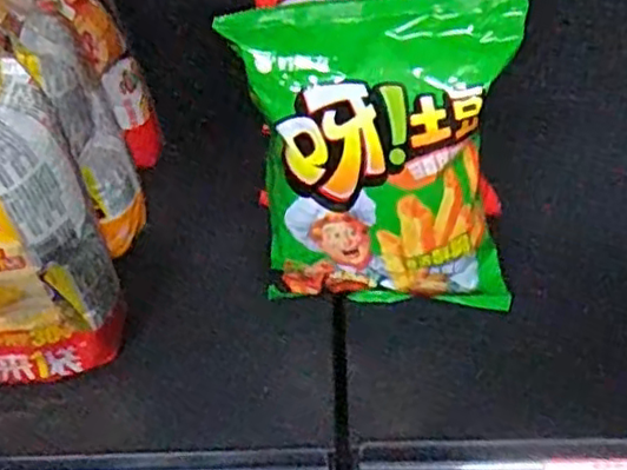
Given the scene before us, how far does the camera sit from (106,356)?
0.45 metres

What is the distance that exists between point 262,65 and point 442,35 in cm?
9.0

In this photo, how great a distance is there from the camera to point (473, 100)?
0.37 m

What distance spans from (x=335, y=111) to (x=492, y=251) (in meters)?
0.14

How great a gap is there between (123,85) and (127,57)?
2.4 cm

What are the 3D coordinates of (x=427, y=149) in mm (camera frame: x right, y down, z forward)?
(57, -43, 380)

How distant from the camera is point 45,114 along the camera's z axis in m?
0.37

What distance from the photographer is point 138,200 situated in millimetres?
518

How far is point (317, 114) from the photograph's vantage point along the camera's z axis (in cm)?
38.0

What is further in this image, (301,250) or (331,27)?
(301,250)

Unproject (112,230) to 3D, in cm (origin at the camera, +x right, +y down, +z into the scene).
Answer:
(-13.3, -0.3, 50.1)

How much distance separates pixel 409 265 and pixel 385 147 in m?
0.08

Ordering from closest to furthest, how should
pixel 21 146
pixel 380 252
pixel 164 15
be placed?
pixel 21 146, pixel 380 252, pixel 164 15

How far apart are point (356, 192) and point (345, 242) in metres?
0.04

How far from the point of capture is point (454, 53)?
0.37 meters

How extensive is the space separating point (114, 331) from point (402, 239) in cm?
17.9

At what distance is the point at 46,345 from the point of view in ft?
1.42

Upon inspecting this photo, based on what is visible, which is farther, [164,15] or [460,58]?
[164,15]

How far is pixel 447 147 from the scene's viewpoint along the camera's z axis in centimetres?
37.9

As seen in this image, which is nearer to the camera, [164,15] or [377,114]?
[377,114]

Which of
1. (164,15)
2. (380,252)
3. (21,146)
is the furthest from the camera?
(164,15)

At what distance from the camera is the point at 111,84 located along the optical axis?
1.773 feet

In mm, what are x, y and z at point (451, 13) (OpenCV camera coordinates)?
(68, -109, 374)
